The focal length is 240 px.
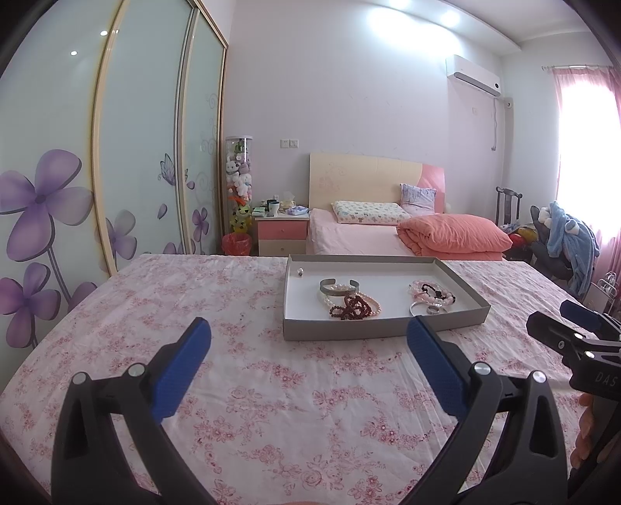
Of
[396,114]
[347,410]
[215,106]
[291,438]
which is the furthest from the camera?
[396,114]

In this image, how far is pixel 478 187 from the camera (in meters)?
2.372

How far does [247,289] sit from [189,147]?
4.985 feet

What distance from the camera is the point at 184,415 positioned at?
6.68 inches

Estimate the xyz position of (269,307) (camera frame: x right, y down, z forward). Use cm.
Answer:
(-6.2, 8.3, 35.9)

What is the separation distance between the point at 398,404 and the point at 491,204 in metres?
3.358

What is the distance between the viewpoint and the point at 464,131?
211.5cm

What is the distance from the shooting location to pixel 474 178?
7.644 feet

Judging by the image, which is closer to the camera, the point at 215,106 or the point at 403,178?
the point at 215,106

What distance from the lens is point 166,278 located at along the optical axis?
41.9cm

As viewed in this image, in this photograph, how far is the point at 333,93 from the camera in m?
1.959

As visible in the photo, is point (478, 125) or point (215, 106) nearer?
point (215, 106)

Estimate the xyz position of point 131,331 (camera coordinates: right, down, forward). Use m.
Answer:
(-0.260, 0.114, 0.263)

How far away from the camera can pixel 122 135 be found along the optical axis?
2.383ft

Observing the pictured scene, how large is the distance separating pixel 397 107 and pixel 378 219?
129.2 centimetres

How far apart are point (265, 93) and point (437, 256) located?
207.7 centimetres

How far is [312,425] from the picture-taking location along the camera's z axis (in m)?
0.180

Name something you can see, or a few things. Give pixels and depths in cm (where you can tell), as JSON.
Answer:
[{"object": "dark red bead string", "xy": [351, 306]}, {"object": "wardrobe", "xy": [116, 155], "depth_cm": 72.0}, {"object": "pink nightstand", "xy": [282, 233], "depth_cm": 207.5}, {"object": "floral bedspread", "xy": [174, 311], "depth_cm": 32.6}, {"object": "black bead bracelet", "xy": [430, 288]}, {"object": "folded salmon duvet", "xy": [453, 233], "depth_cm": 120.1}]
